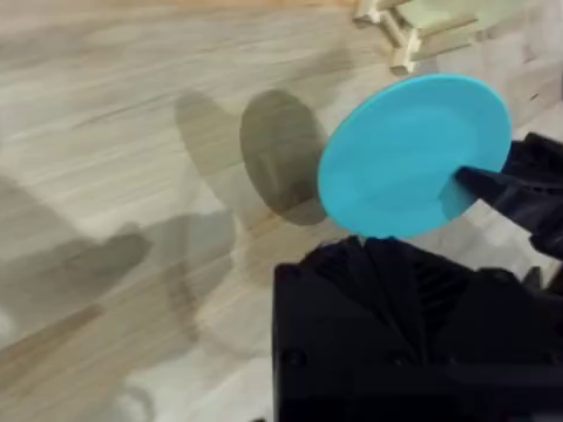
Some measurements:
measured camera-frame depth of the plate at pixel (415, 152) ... 26 centimetres.
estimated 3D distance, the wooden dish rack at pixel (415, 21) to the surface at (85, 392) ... 40 centimetres.
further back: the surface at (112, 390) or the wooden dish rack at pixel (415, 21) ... The wooden dish rack at pixel (415, 21).
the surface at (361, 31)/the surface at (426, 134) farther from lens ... The surface at (361, 31).
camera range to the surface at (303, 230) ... 34 centimetres.
